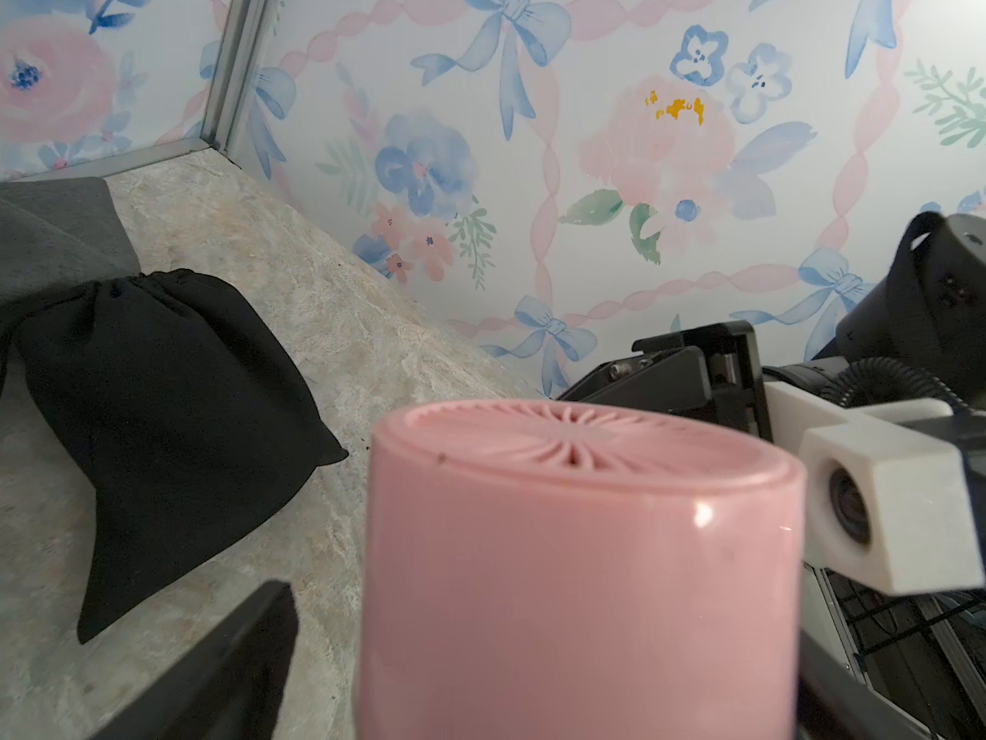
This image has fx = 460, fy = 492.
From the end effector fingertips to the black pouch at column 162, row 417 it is 290 millimeters.
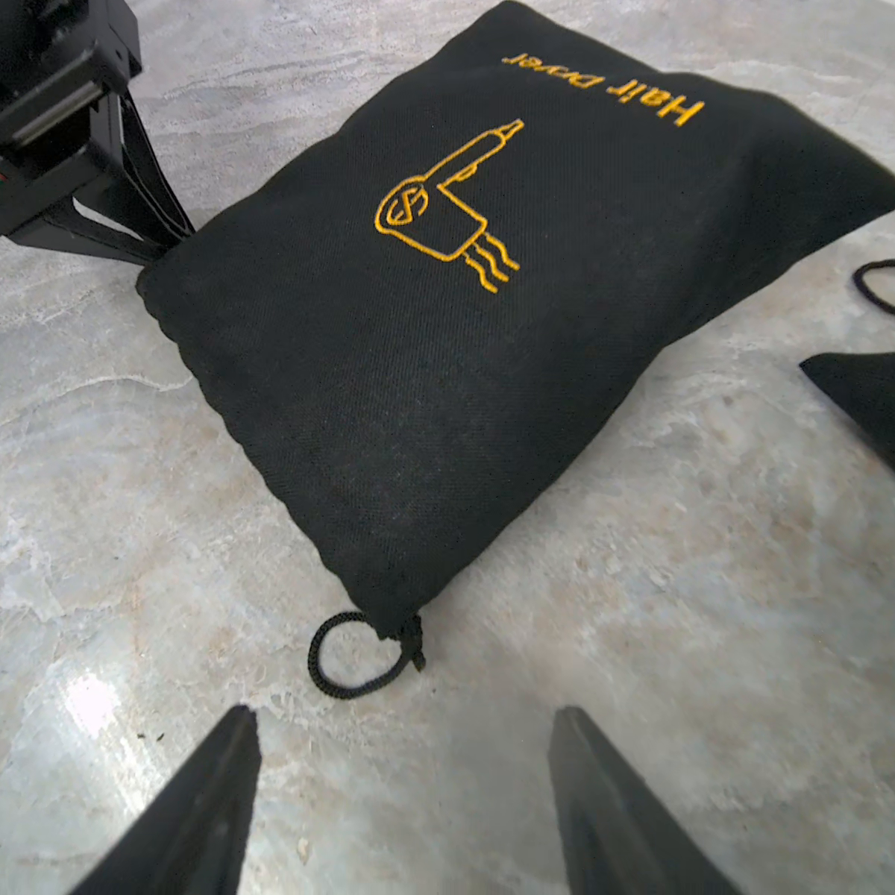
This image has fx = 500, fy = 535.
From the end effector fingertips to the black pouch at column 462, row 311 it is 125 millimeters.
